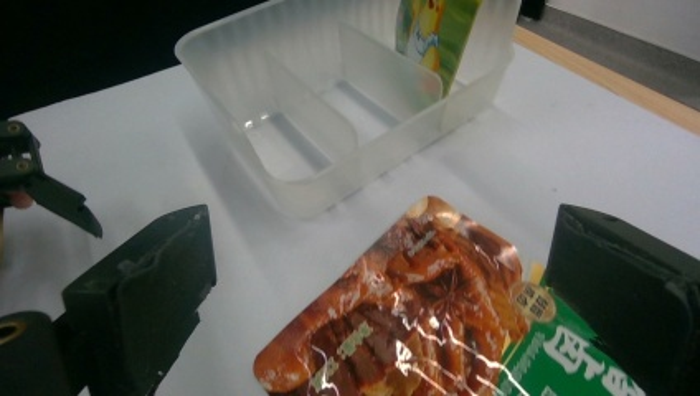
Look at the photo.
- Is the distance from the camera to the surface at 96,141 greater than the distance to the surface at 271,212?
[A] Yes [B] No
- [A] Yes
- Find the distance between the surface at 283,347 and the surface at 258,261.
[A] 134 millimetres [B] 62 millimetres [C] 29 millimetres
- [B] 62 millimetres
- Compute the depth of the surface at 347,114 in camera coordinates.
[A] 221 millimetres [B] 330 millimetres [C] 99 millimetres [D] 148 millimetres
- [B] 330 millimetres
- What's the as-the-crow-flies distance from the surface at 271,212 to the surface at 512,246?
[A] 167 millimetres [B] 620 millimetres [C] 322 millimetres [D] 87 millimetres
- [A] 167 millimetres
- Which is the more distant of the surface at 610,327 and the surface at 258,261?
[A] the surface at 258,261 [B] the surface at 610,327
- [A] the surface at 258,261
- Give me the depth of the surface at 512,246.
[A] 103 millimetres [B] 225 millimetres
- [B] 225 millimetres
